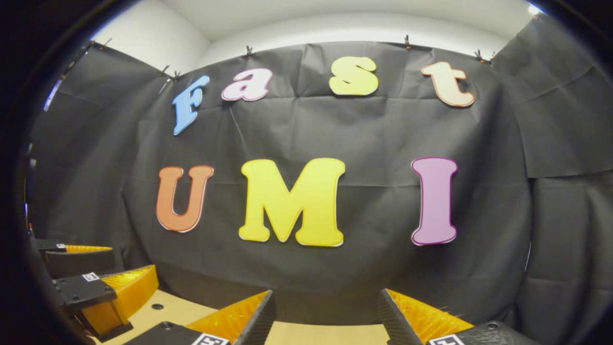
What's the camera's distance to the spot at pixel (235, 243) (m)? The camera is 0.671 metres from the spot at pixel (235, 243).
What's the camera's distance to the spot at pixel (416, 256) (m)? The camera is 0.544 metres from the spot at pixel (416, 256).
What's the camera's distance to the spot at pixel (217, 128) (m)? The camera is 0.841 metres from the spot at pixel (217, 128).
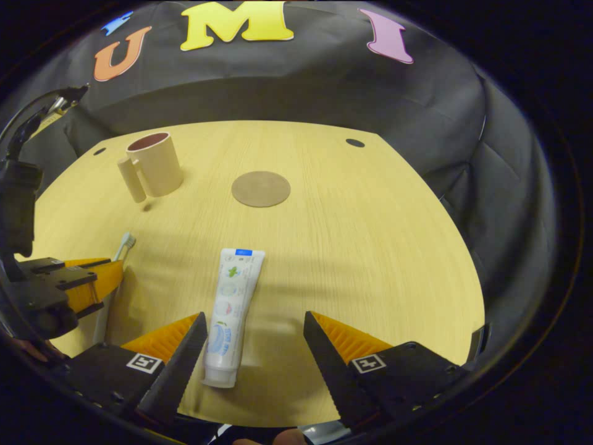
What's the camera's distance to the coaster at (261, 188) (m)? The camera is 0.300 metres from the coaster at (261, 188).
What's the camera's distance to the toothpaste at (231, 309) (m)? The camera is 0.155 metres from the toothpaste at (231, 309).
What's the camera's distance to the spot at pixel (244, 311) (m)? The camera is 0.160 metres from the spot at pixel (244, 311).
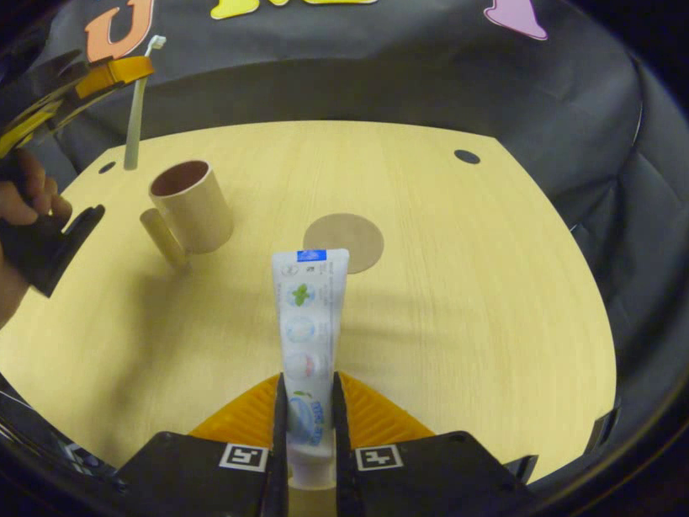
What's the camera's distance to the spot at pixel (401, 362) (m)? The camera is 0.223 metres from the spot at pixel (401, 362).
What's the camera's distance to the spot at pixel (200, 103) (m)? The camera is 0.477 metres from the spot at pixel (200, 103).
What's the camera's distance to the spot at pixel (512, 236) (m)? The camera is 0.332 metres from the spot at pixel (512, 236).
